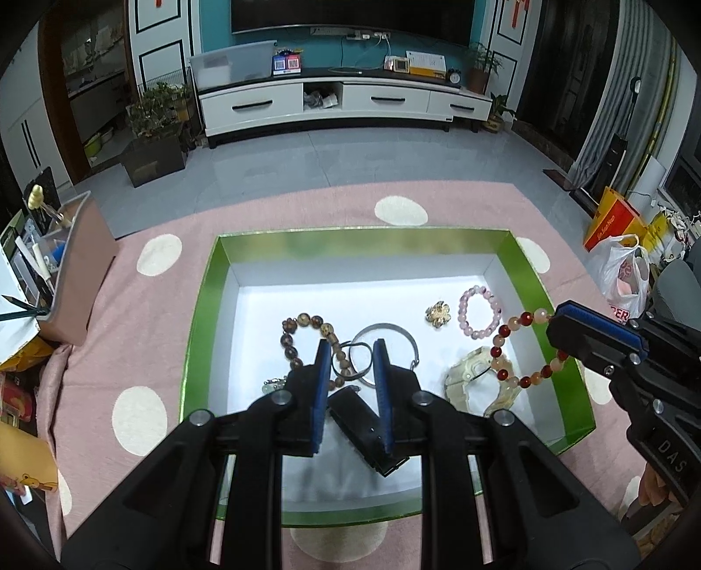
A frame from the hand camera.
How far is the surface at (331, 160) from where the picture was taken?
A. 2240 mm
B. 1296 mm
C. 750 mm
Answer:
B.
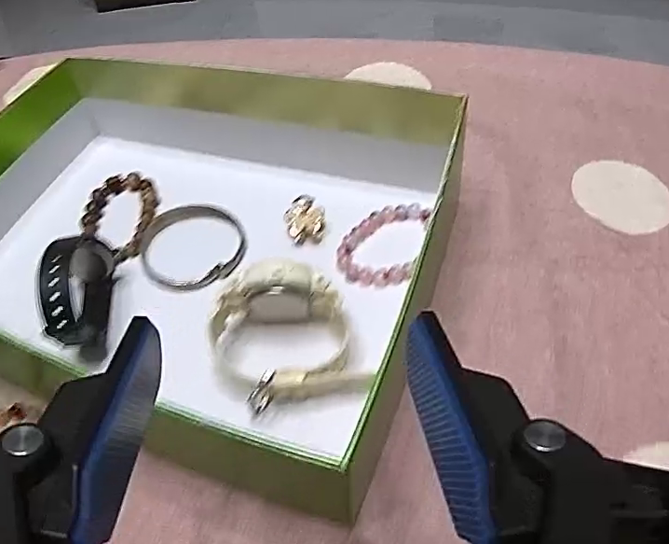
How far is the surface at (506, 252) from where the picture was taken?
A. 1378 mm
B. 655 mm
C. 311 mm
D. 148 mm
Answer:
C.
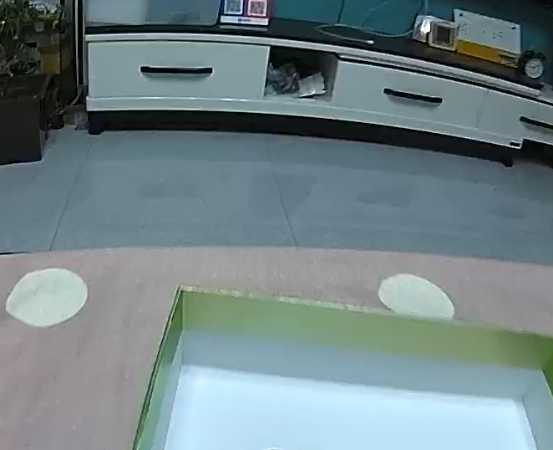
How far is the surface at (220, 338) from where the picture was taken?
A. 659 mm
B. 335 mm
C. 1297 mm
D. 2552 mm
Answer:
B.
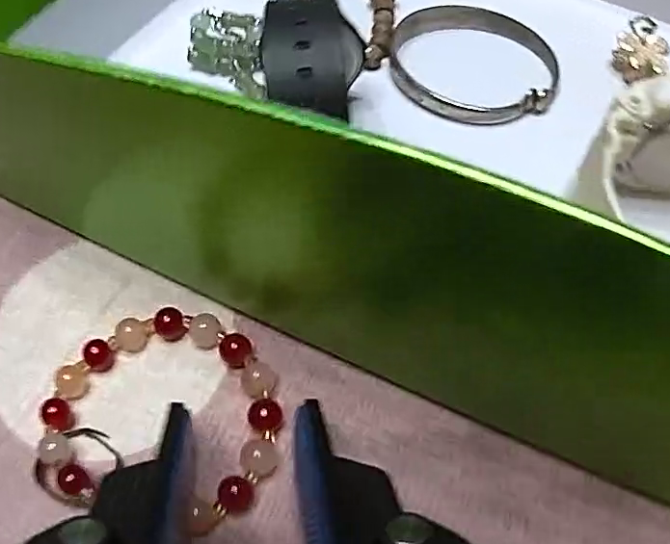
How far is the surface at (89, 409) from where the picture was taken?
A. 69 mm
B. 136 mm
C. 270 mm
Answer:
B.
